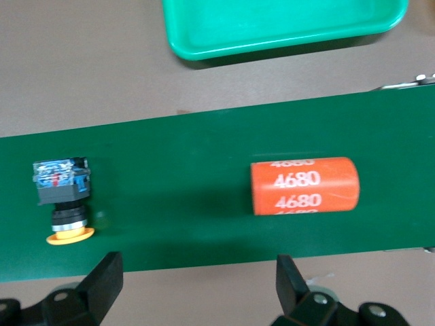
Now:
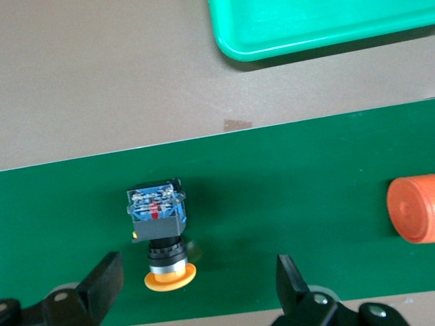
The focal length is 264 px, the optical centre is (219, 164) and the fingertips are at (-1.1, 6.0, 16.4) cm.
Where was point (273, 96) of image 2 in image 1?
[218, 91]
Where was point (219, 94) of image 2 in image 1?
[172, 88]
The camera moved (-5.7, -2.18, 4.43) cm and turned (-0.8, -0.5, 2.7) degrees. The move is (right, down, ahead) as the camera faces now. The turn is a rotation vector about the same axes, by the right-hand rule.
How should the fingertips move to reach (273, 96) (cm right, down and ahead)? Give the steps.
In image 1: (218, 91)
Lens distortion: small
With the camera's turn undone = (218, 91) rotated by (0.8, 0.5, -2.7) degrees = (217, 87)
Disparity in x = 217 − 273 = -56 px
Pixels from centre = 217 − 219 = -2 px
Depth = (focal length × move right − pixels from centre × move ahead) ÷ disparity = (264 × (-5.7) − (-2) × 4.43) ÷ (-56) = (-1504.8 − (-8.86)) ÷ (-56) = -1495.94 ÷ (-56) = 26.7 cm
Right of the camera = (x − centre x) × depth ÷ focal length = (273 − 219) × 26.7 ÷ 264 = 5.5 cm
Down from the camera = (y − centre y) × depth ÷ focal length = (96 − 164) × 26.7 ÷ 264 = -6.9 cm
From the fingertips = (right, down, depth) − fingertips = (5.5, -6.9, 26.7) − (-1.1, 6.0, 16.4) = (6.6, -12.9, 10.3) cm
Is that point where the fingertips would close? no
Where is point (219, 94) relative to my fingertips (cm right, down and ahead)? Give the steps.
In image 1: (172, 88)
Lens distortion: small
With the camera's turn undone = (172, 88) rotated by (0.8, 0.5, -2.7) degrees = (171, 86)
Disparity in x = 171 − 219 = -48 px
Pixels from centre = 171 − 219 = -48 px
Depth = (focal length × move right − pixels from centre × move ahead) ÷ disparity = (264 × (-5.7) − (-48) × 4.43) ÷ (-48) = (-1504.8 − (-212.64)) ÷ (-48) = -1292.16 ÷ (-48) = 26.9 cm
Right of the camera = (x − centre x) × depth ÷ focal length = (219 − 219) × 26.9 ÷ 264 = 0.0 cm
Down from the camera = (y − centre y) × depth ÷ focal length = (94 − 164) × 26.9 ÷ 264 = -7.1 cm
From the fingertips = (right, down, depth) − fingertips = (0.0, -7.1, 26.9) − (-1.1, 6.0, 16.4) = (1.1, -13.1, 10.5) cm
Is that point where the fingertips would close? no
